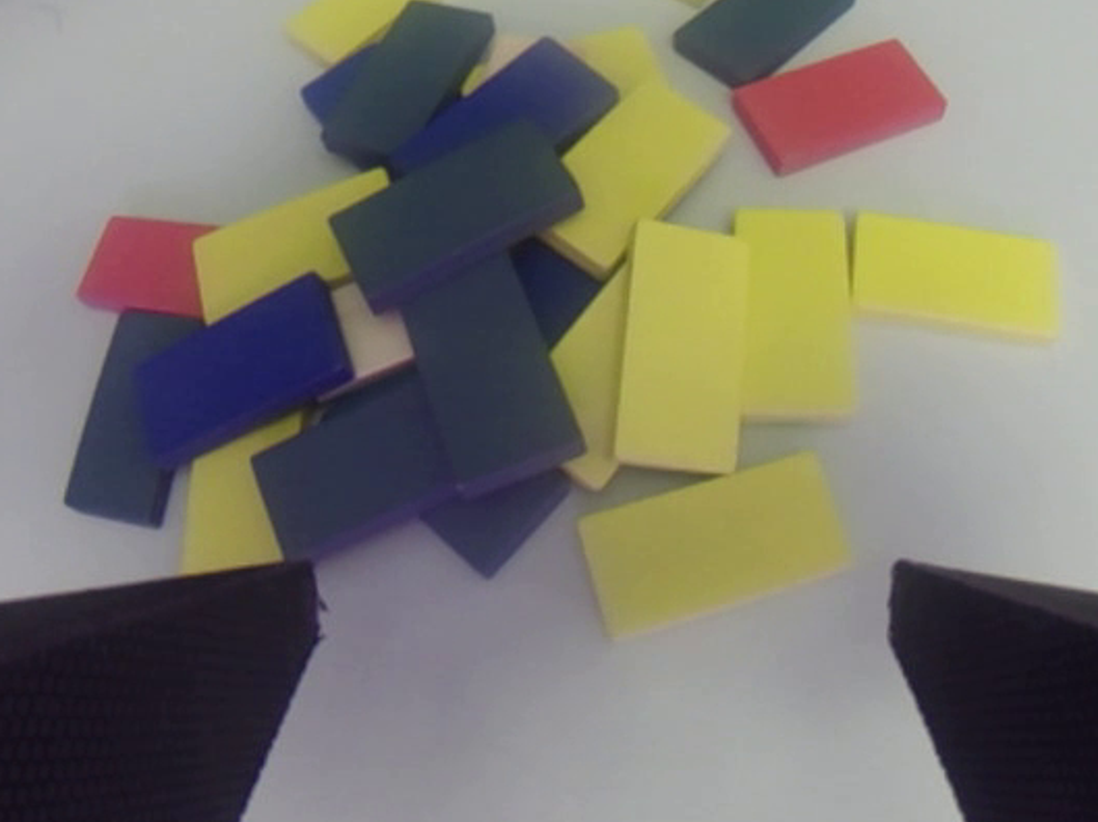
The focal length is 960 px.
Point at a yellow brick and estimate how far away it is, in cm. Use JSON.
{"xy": [708, 542], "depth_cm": 15.3}
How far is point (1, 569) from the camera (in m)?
0.159
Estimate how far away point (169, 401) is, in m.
0.161
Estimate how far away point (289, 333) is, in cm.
16.2
